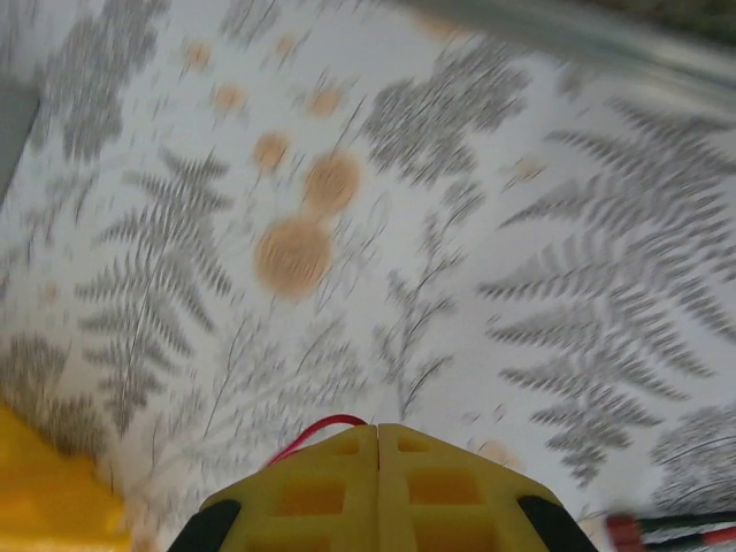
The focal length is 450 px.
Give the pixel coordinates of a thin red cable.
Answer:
[313, 430]

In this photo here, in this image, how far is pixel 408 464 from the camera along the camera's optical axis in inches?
2.88

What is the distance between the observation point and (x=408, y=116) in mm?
213

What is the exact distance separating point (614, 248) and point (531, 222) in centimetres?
3.4

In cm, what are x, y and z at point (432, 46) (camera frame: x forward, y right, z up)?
(21.3, 2.9, 10.9)

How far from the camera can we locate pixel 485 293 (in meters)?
0.20

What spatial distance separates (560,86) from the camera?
194 millimetres

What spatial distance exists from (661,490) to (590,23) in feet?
0.64

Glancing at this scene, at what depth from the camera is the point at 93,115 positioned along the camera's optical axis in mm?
270

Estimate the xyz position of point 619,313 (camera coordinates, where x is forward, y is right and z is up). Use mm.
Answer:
(179, 100, -15)

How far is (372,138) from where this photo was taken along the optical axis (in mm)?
217

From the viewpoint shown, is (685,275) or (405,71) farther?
(405,71)

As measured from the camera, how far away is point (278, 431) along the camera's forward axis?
216 mm

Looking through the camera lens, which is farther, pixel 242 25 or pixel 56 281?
pixel 56 281

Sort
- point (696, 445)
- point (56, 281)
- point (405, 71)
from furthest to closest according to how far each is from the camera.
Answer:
point (56, 281) → point (405, 71) → point (696, 445)

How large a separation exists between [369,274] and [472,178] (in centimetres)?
6.3

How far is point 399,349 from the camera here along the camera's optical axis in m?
0.20

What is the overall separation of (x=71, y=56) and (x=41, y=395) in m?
0.21
